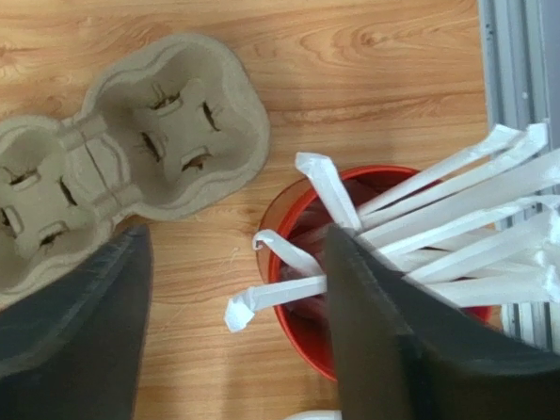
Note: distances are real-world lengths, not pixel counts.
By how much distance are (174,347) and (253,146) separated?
159 millimetres

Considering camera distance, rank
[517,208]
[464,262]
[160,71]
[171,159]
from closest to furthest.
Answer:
[517,208], [464,262], [160,71], [171,159]

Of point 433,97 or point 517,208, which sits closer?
point 517,208

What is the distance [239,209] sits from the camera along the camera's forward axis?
43.5cm

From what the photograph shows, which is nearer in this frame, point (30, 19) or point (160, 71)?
point (160, 71)

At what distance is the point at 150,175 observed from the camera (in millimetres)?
388

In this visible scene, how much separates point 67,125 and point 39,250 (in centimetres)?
9.0

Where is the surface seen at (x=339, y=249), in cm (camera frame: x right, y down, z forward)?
(1.2, 0.8, 12.7)

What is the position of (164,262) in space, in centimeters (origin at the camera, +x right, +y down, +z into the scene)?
(-8.3, 3.7, 43.1)

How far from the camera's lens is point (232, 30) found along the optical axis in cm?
43.1

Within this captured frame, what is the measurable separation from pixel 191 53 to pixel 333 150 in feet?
0.42

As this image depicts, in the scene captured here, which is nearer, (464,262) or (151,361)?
(464,262)

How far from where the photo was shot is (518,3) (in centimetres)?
47.8

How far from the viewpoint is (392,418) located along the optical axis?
0.266ft

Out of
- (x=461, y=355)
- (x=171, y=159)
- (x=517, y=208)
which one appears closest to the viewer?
(x=461, y=355)

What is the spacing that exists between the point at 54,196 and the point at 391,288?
1.120ft

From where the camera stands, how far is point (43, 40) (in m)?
0.42

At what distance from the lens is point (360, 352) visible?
0.10 metres

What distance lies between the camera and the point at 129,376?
122mm

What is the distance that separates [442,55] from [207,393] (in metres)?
0.30

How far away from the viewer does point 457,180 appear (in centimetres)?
25.7

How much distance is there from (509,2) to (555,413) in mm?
487

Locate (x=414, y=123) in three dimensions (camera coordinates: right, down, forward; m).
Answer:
(0.097, -0.063, 0.445)
